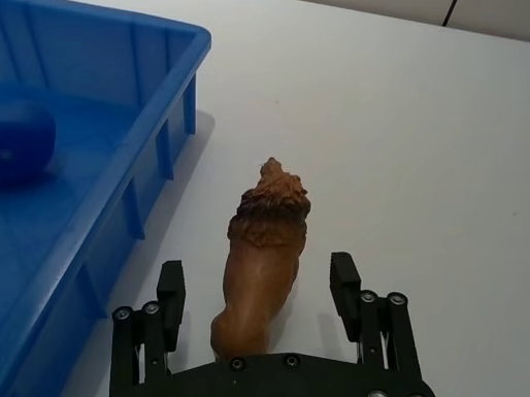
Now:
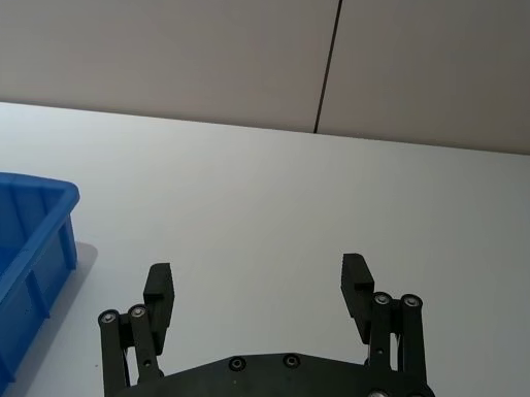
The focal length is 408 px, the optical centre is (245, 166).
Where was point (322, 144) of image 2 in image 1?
[456, 40]
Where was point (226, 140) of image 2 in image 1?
[344, 25]
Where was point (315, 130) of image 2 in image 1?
[444, 23]
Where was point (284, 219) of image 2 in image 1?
[421, 112]
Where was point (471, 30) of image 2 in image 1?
out of view
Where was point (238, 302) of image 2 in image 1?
[381, 193]
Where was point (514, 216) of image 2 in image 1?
out of view
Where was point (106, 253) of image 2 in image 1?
[224, 124]
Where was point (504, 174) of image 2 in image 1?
out of view
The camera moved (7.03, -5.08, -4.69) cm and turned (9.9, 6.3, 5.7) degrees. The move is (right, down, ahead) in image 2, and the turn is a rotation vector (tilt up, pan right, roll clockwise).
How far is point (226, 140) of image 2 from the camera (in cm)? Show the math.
Same point in image 1: (344, 25)
Lens distortion: small
Corrected for the turn = (344, 25) rotated by (-9.9, -6.3, -5.7) degrees = (284, 96)
Shift in x = 284 - 226 = 58 px
Pixels from centre = 284 - 245 = 39 px
Depth = (focal length * move right - pixels from centre * move ahead) / shift = (408 * 7.03 - 39 * (-4.69)) / 58 = (2868.24 - (-182.91)) / 58 = 3051.15 / 58 = 52.6 cm
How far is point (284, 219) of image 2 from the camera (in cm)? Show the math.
Same point in image 1: (421, 112)
Lens distortion: small
Corrected for the turn = (421, 112) rotated by (-9.9, -6.3, -5.7) degrees = (366, 169)
Shift in x = 366 - 284 = 82 px
Pixels from centre = 366 - 245 = 121 px
Depth = (focal length * move right - pixels from centre * move ahead) / shift = (408 * 7.03 - 121 * (-4.69)) / 82 = (2868.24 - (-567.49)) / 82 = 3435.73 / 82 = 41.9 cm
